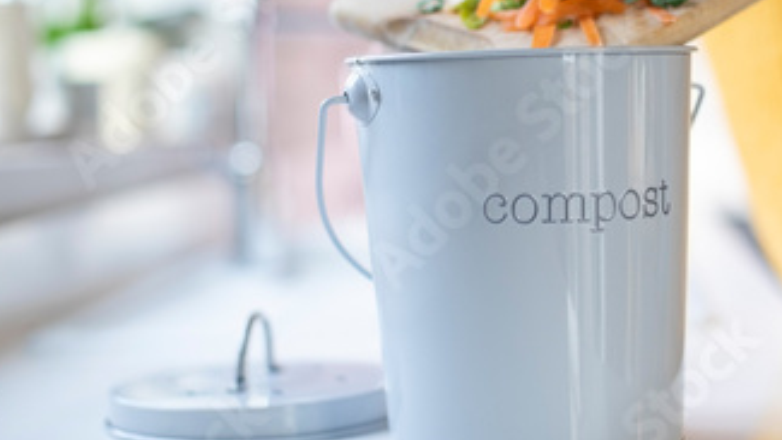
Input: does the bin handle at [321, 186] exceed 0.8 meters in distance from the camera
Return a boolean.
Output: true
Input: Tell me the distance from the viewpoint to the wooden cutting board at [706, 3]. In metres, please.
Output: 1.051
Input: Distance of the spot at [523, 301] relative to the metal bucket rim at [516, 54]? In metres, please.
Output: 0.125
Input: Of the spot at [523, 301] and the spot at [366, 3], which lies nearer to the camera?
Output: spot at [523, 301]
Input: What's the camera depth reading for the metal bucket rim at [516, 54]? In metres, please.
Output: 0.931
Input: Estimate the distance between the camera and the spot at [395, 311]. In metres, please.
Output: 0.981
